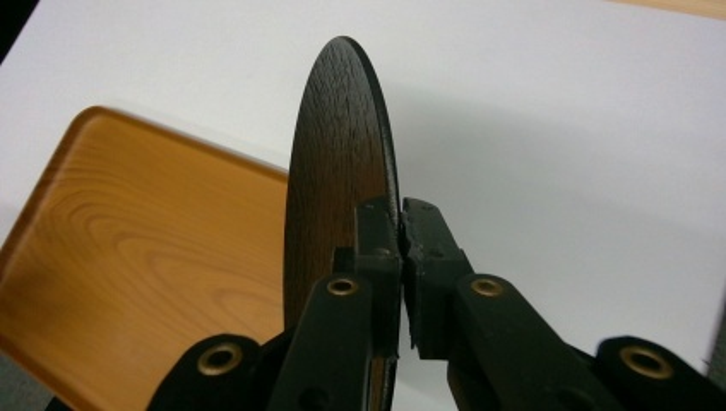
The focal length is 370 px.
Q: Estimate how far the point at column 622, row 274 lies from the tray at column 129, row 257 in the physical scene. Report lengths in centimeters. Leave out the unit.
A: 43.1
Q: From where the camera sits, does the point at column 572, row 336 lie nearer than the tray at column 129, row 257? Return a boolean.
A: True
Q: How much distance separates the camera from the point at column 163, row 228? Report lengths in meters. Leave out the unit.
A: 0.366
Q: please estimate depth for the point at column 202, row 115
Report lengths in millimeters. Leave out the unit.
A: 391
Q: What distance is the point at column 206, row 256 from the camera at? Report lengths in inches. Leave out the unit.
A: 13.6
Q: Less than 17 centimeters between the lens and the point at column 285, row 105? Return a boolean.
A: False
